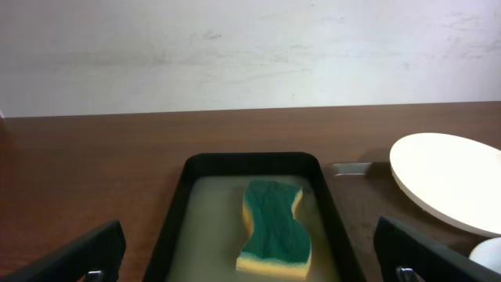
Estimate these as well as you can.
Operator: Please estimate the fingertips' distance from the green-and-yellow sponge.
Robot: 16.5 centimetres
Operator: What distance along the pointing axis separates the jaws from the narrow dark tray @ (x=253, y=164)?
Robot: 25.7 centimetres
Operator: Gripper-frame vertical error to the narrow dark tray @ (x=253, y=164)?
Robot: 12.6 centimetres down
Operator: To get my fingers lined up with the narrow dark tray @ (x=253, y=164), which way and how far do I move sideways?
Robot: 0.3 centimetres to the right
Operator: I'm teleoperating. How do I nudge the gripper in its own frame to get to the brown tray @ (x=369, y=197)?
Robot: 16.5 centimetres to the right; 15.1 centimetres down; 21.1 centimetres forward
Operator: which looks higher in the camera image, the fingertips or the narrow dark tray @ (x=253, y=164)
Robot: the narrow dark tray @ (x=253, y=164)
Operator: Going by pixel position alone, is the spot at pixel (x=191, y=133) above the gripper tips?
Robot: yes
